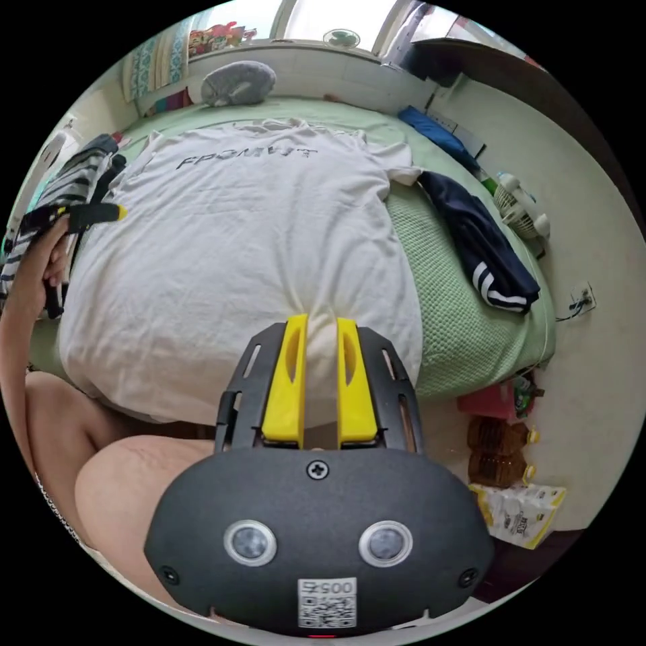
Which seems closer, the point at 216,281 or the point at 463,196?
the point at 216,281

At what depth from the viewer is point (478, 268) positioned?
0.735ft

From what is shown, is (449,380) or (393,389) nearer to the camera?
(393,389)

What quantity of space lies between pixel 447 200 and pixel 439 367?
27.1 centimetres

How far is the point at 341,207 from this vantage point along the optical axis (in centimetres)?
21.9

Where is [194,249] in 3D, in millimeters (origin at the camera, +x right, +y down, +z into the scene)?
(-149, -89, 174)

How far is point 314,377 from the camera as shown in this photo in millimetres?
171

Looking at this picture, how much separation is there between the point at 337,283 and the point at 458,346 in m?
0.18

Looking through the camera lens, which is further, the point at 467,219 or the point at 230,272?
the point at 467,219

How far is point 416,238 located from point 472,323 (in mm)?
146

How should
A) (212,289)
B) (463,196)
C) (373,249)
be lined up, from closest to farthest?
(212,289), (373,249), (463,196)

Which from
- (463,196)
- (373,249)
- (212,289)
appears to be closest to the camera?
(212,289)

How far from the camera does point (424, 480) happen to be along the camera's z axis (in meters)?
0.04

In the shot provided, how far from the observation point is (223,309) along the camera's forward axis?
0.535 ft

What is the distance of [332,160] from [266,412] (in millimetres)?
387

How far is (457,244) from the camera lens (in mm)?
251

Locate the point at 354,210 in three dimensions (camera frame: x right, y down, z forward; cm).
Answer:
(3.8, -15.6, 22.1)

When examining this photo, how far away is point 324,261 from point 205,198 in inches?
8.05

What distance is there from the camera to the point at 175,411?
0.16 meters

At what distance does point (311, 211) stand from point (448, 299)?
0.700 feet

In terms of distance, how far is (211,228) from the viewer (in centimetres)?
18.5

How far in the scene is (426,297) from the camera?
0.697ft

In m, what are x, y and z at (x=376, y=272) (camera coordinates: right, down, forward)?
(0.056, -0.060, 0.197)
